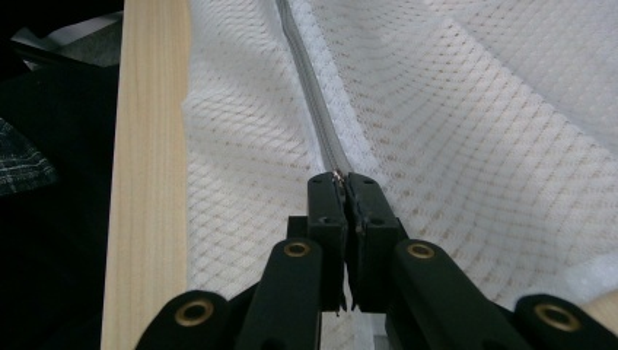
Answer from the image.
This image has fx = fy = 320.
(1) Seen from the camera, which is farther off, the spot at pixel (x=478, y=123) or the spot at pixel (x=537, y=283)? Reply in plain English.
Solution: Probably the spot at pixel (x=478, y=123).
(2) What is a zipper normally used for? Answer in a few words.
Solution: Fastening fabric edges together
(3) Tell me how far into the scene the grey zipper at (x=309, y=102) sits, measured from the camera. Use centimetres. Reply in plain English.
Solution: Estimated at 15.2 centimeters.
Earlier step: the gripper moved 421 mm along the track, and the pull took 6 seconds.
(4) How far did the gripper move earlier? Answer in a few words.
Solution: 421 mm
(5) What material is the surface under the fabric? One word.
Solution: Wood
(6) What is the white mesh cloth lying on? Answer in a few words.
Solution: A light wooden table
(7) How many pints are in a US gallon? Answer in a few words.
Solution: 8 pints
